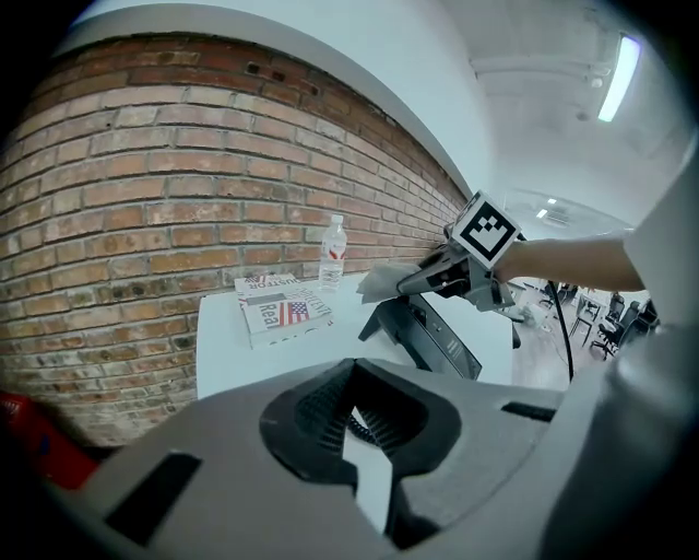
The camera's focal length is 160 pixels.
How far does the camera sit from the telephone seen at x=437, y=339? Estimated at 238 millimetres.
At what distance from the camera does the spot at pixel x=462, y=267 appear? Somewhere near 198 millimetres.
What distance is the spot at pixel x=459, y=286 from the camera at? Around 240 millimetres.
Need depth of the spot at pixel x=291, y=159 from the camera. It's about 391 millimetres away.
The spot at pixel x=446, y=310 or the spot at pixel x=262, y=290, which one's closer? The spot at pixel x=262, y=290 is closer.
Say the depth of the spot at pixel x=327, y=266. Approximately 461 millimetres.
